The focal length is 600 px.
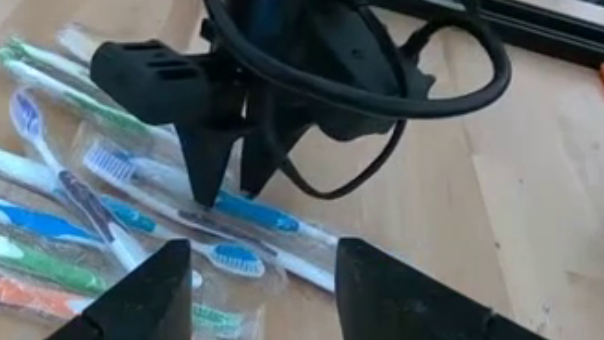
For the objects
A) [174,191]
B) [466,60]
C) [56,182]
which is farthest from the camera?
[466,60]

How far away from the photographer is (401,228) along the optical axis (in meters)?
0.402

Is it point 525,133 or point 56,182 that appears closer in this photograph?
point 56,182

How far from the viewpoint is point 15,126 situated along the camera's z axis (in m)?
0.349

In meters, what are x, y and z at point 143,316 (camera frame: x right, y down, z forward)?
(-0.019, 0.018, 0.071)

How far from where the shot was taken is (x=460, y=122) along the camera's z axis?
0.516 meters

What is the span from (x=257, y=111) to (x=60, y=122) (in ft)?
0.471

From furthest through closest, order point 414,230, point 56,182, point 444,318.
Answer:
point 414,230, point 56,182, point 444,318

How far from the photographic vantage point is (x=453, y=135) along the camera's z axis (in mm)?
499

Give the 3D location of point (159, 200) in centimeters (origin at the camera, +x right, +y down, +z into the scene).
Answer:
(-8.5, 1.8, 34.6)

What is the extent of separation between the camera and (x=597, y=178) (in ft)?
1.706

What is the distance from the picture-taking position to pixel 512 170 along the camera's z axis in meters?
0.491

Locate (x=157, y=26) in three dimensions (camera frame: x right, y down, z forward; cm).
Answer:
(-11.9, -11.8, 47.9)

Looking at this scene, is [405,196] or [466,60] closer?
[405,196]

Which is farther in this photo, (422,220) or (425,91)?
(422,220)

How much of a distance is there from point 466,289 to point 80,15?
1.132 feet

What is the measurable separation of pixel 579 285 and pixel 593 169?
0.147 m

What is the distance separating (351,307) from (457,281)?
0.300 metres

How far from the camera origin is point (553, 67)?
64.8 cm

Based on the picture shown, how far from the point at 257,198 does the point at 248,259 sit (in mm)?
54

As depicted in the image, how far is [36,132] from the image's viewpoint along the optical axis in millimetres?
351

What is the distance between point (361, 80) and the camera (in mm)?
259

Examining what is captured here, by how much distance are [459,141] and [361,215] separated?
140 mm
